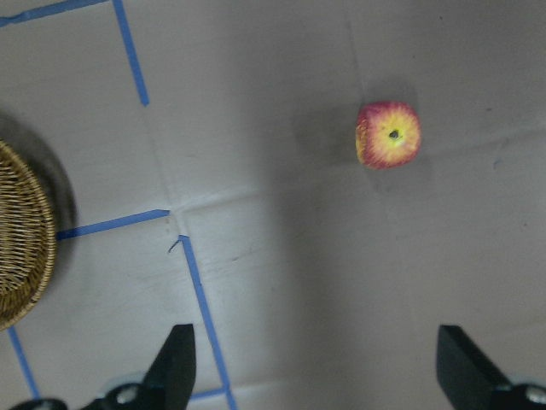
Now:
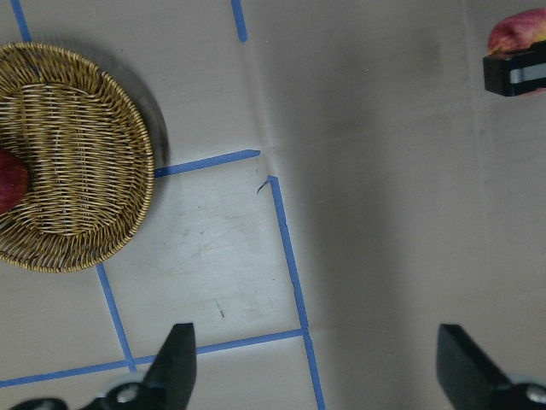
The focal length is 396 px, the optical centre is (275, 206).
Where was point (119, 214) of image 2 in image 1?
[26, 277]
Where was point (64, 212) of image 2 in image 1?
out of view
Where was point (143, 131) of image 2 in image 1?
[42, 196]
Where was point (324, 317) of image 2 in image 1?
[245, 375]
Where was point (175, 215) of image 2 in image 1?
[86, 277]
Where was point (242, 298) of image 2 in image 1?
hidden
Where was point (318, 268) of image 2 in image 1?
[236, 326]
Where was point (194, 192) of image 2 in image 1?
[105, 253]
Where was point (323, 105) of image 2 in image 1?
[231, 164]
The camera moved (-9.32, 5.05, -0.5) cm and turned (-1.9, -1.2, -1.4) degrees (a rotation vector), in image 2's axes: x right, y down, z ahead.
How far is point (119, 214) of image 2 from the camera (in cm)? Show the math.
Match in image 1: (26, 277)
Lens distortion: small
Without the rotation = (26, 277) rotated by (1.9, 1.2, 1.4) degrees = (37, 257)
Disparity in x = 37 - 119 = -82 px
Pixels from centre = 37 - 275 = -238 px
Depth = (focal length × move right - pixels from centre × move ahead) / disparity = (396 × (-9.32) - (-238) × (-0.5)) / (-82) = (-3690.72 - 119) / (-82) = -3809.72 / (-82) = 46.5 cm
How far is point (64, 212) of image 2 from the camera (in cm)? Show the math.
Match in image 1: out of view, so can't triangulate
Depth ≈ 47.2 cm
